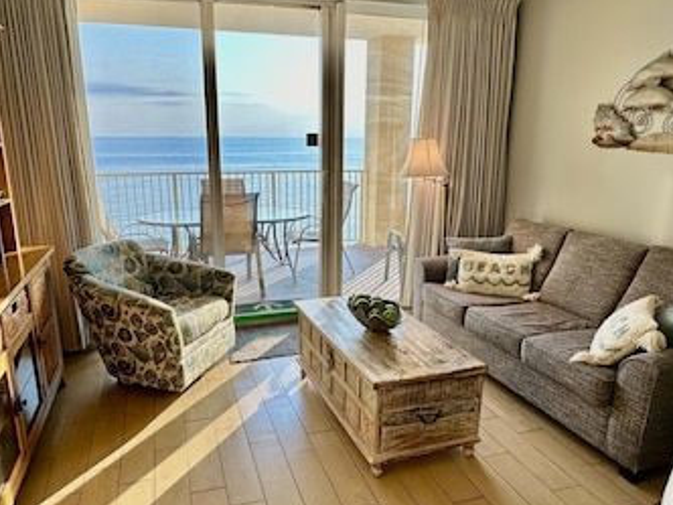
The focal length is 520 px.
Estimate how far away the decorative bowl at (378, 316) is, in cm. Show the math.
Edge pixels: (346, 306), (402, 316)
True size: about 28.0 cm
Size in the image = sqrt((402 - 346)^2 + (316 - 306)^2) = 57 px
Depth = focal length * true size / size in the image = 520 * 28.0 / 57 = 255.4 cm
